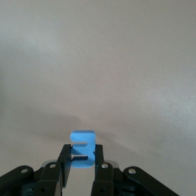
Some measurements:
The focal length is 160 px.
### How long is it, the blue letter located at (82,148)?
3.6cm

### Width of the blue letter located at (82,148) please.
2.3cm

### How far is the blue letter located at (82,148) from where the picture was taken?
15.1cm

